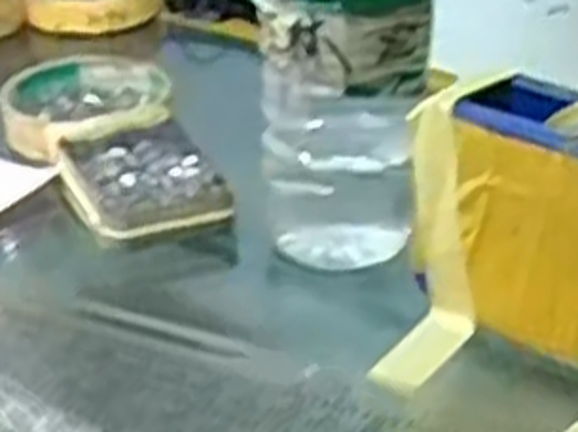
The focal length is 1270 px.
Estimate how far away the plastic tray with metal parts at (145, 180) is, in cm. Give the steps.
Opposite edges: (68, 201), (215, 166)
True span: about 6.7 cm
Span in the image = sqrt((215 - 68)^2 + (201 - 166)^2) = 151 px
Distance = focal length * true span / span in the image = 1270 * 6.7 / 151 = 56.4 cm
